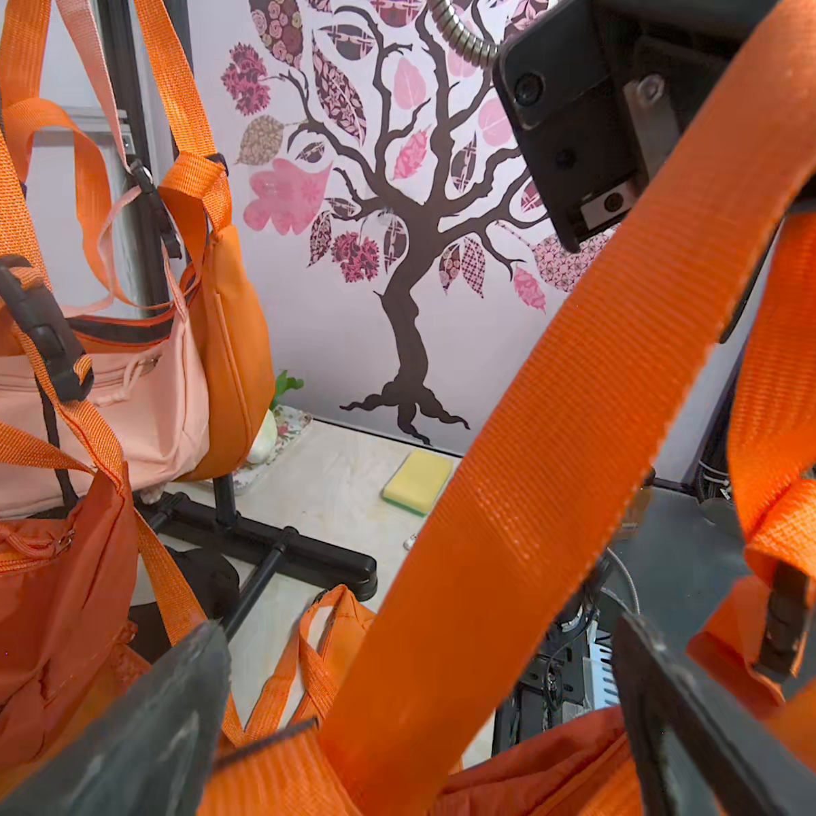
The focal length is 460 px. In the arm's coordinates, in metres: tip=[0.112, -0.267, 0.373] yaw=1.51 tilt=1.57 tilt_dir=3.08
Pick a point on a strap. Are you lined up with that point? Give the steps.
Strap: pixel (806, 92)
Going straight down, the gripper lands: below the picture
Offset right in the picture: about 0.051 m
Offset up in the picture: about 0.018 m
Picture right, in the arm's axes = (cos(yaw), sin(yaw)) = (cos(1.51), sin(1.51)) = (0.061, 0.998)
Picture up, in the arm's axes = (-sin(yaw), cos(yaw)) = (-0.998, 0.061)
Move = offset right * picture right + offset up * picture up = 0.051 * (0.061, 0.998) + 0.018 * (-0.998, 0.061) = (-0.015, 0.052) m
Target = tip + move = (0.112, -0.267) + (-0.015, 0.052) = (0.097, -0.215) m
Length of the move = sqrt((-0.015)^2 + 0.052^2) = 0.054 m
Lined up (within 0.02 m)? 0.054 >= 0.02, so no
